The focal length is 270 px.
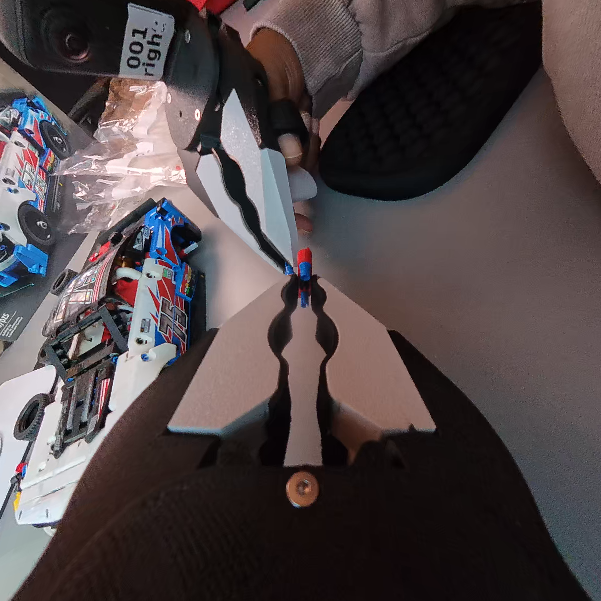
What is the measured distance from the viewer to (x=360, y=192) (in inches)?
8.40

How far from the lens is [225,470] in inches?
2.10

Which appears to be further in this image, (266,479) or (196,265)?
(196,265)

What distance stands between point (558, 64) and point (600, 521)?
0.590 ft

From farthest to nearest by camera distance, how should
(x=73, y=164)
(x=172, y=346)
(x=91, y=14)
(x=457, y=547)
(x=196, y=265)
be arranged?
(x=73, y=164) → (x=196, y=265) → (x=172, y=346) → (x=91, y=14) → (x=457, y=547)

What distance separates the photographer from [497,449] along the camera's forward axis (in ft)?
0.195

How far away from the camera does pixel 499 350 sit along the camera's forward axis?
0.414 feet

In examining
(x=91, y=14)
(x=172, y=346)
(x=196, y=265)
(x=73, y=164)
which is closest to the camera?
(x=91, y=14)

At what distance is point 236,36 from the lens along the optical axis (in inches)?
5.98

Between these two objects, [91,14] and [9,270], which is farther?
[9,270]

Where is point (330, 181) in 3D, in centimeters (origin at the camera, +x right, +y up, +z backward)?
(2.6, 9.9, -22.9)

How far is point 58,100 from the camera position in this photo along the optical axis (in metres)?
0.794

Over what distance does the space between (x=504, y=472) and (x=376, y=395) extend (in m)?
0.030

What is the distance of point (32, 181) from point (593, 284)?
68.2cm

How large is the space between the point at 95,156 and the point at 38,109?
140 millimetres

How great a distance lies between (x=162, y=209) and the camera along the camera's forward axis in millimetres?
280

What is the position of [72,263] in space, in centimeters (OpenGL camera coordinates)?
(-40.0, 6.4, -48.5)

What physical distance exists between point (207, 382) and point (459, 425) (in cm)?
6.6

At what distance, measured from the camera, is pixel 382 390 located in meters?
0.073

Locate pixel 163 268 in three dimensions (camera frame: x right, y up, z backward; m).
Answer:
(-0.121, 0.028, -0.243)

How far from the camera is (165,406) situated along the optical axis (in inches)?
2.73

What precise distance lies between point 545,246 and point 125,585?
193 mm

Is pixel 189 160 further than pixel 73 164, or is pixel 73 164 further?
pixel 73 164
